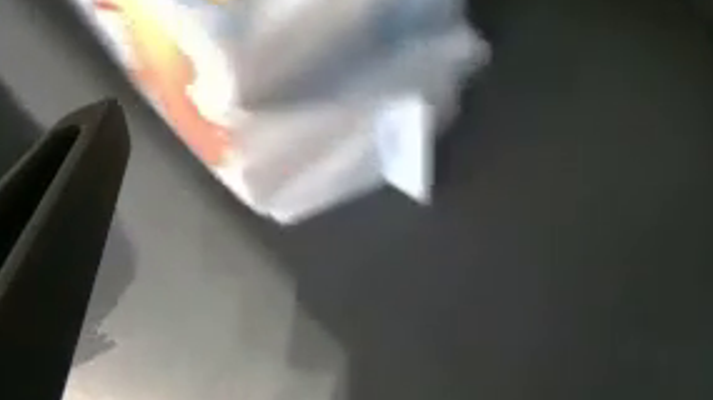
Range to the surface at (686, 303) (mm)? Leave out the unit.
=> 252
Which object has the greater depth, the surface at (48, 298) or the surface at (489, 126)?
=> surface at (489, 126)
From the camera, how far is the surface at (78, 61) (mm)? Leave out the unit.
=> 264
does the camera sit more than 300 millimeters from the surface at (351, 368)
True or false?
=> False
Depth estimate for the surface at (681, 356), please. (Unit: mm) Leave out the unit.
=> 247
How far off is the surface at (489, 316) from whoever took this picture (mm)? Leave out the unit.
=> 247
